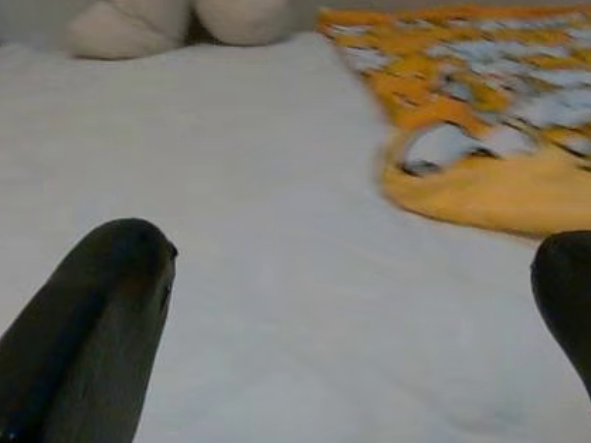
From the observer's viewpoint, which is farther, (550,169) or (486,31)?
(486,31)

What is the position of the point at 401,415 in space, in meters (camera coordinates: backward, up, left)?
(-0.329, -0.110, -0.060)

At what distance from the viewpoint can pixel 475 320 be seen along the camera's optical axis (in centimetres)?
38.3

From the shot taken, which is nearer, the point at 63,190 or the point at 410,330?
the point at 410,330

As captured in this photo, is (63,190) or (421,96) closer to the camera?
(63,190)

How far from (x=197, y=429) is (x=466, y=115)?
48.2 centimetres

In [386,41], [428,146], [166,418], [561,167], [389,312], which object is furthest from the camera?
[386,41]

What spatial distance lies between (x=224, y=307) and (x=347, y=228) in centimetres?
14.0

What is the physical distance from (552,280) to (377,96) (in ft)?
2.432

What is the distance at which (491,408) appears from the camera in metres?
0.331

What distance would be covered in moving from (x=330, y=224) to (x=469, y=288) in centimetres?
14.3

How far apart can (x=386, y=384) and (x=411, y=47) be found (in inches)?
32.56

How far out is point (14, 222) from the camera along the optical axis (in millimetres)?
556

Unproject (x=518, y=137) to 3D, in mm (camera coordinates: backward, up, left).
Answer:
(-591, 86, -231)

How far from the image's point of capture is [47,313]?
7.2 centimetres

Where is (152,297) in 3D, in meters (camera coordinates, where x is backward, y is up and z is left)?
(-0.096, -0.013, 0.024)

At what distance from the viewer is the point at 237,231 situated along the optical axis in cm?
51.0

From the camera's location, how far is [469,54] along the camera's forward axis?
0.968 meters

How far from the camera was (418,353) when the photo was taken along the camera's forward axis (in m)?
0.363

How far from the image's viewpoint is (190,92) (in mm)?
913

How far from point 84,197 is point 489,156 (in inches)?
16.10

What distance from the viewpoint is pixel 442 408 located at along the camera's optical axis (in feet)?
1.089

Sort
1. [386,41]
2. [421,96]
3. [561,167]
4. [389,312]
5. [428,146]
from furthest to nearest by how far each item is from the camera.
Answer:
[386,41] > [421,96] > [428,146] > [561,167] > [389,312]
